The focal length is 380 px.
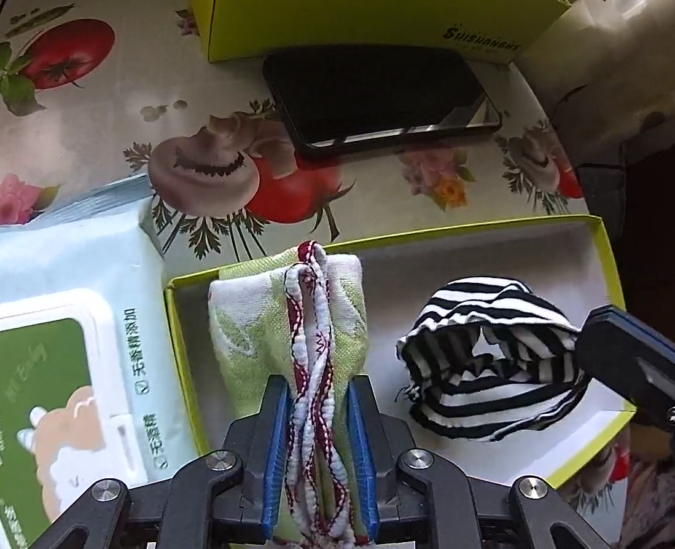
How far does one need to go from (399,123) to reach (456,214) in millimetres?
65

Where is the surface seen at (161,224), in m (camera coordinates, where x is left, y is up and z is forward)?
(0.082, 0.024, 0.163)

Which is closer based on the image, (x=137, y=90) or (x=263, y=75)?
(x=137, y=90)

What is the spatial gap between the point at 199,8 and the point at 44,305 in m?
0.194

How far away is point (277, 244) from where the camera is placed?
0.180 m

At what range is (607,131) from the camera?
322 millimetres

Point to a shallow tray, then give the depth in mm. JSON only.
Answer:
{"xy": [609, 260], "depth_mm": 225}

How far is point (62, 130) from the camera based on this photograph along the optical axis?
0.505ft

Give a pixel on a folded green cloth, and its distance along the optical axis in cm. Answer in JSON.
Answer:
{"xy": [250, 334], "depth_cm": 11.9}

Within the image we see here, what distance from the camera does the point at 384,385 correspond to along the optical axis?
178 millimetres

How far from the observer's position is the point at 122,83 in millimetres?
171

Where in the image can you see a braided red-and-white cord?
(313, 371)

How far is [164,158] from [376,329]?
13.7cm

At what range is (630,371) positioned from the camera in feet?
0.264

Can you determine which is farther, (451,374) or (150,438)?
(451,374)

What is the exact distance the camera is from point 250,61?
0.201 meters

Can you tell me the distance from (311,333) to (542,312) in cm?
8.1

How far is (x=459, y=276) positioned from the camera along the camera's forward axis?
0.207m

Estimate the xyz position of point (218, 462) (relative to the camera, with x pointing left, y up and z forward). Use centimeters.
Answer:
(2.7, -4.3, 7.5)

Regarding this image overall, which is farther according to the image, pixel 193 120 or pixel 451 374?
pixel 193 120
